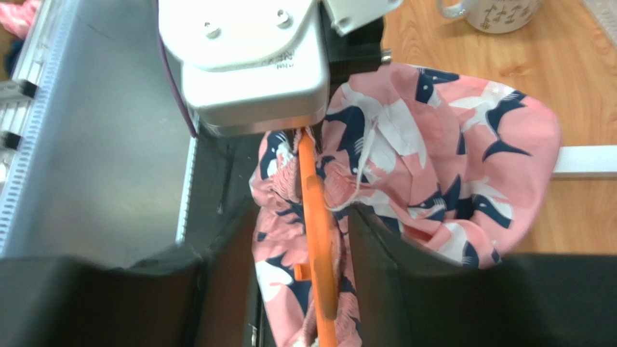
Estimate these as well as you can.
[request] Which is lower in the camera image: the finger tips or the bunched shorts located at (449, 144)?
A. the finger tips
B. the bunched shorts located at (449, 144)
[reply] A
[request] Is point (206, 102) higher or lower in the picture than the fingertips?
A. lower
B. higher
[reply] B
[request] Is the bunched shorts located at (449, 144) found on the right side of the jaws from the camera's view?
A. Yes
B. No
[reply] A
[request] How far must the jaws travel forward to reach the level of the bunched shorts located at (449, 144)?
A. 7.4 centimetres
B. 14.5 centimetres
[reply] B
